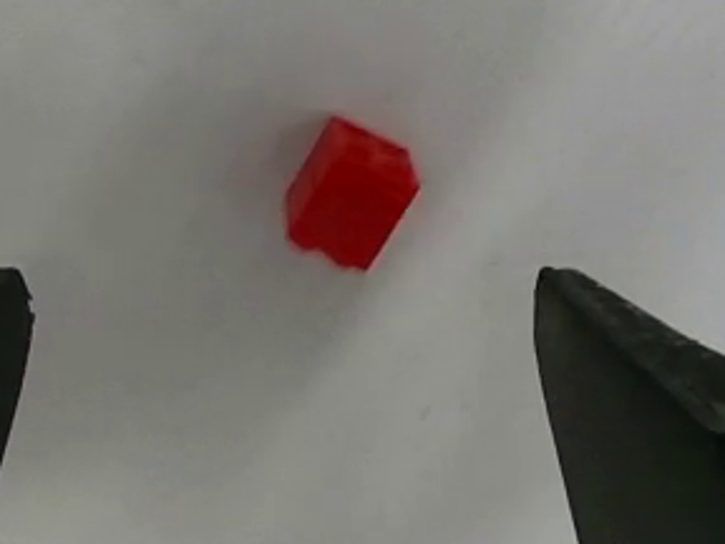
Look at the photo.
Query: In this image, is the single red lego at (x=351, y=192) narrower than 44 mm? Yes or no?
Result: yes
